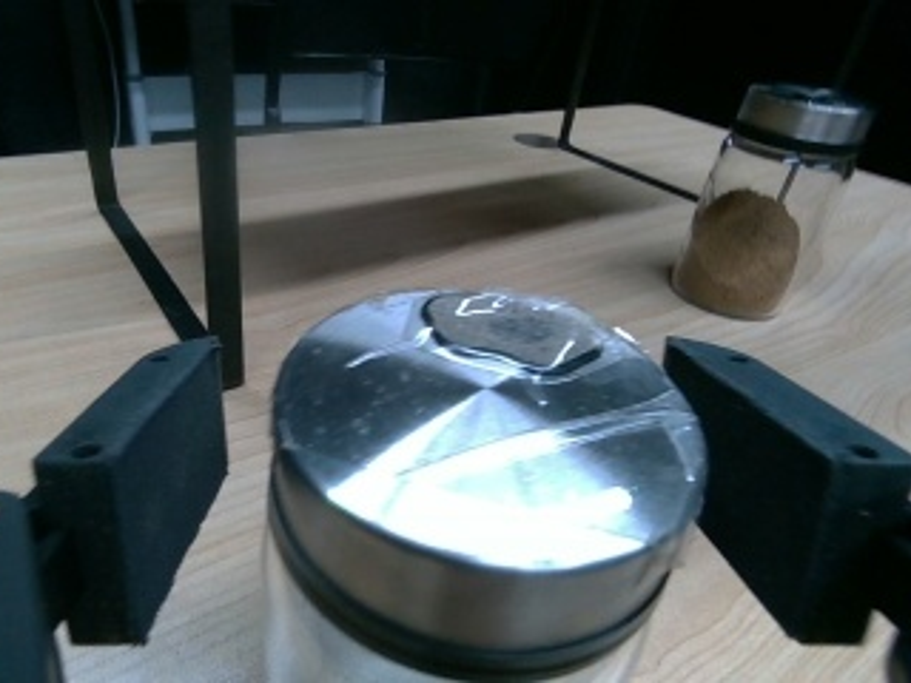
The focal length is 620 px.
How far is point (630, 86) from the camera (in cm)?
136.5
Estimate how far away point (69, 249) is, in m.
0.282
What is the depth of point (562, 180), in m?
0.389
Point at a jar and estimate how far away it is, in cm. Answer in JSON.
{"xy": [784, 169], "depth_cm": 24.9}
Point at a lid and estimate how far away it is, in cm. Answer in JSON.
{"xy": [792, 112], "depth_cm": 24.3}
